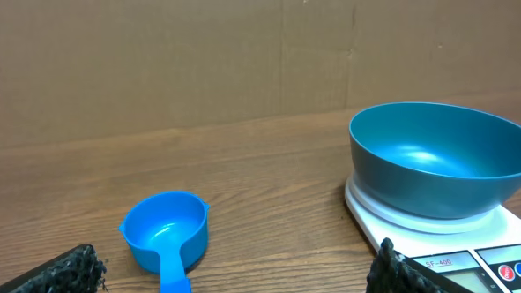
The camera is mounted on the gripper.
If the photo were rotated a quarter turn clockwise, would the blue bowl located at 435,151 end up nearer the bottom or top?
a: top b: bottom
b: bottom

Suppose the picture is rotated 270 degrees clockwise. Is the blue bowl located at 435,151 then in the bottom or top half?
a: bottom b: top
b: top

